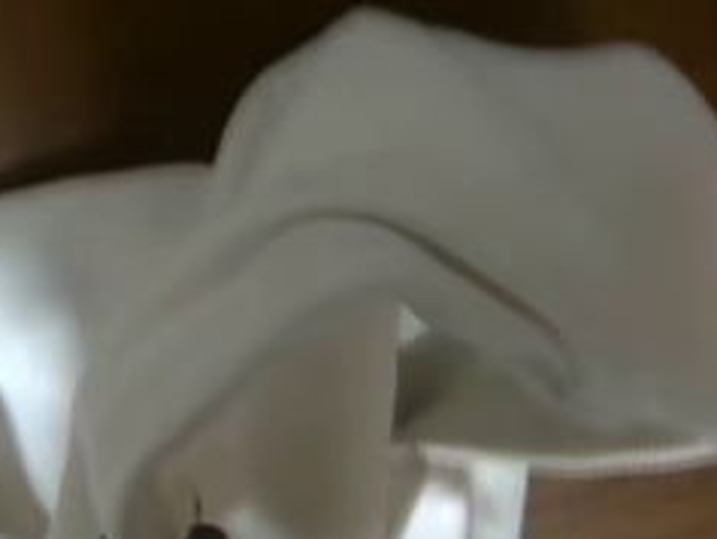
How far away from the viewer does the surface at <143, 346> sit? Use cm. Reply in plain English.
Looking through the camera, the surface at <143, 346> is about 12.6 cm away.
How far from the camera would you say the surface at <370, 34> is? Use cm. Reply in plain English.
In this image, the depth of the surface at <370, 34> is roughly 12.4 cm.
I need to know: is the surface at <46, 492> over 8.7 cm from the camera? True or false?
True.
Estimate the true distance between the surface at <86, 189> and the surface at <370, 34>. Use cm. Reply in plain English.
Measured point to point, the surface at <86, 189> and the surface at <370, 34> are 4.2 cm apart.
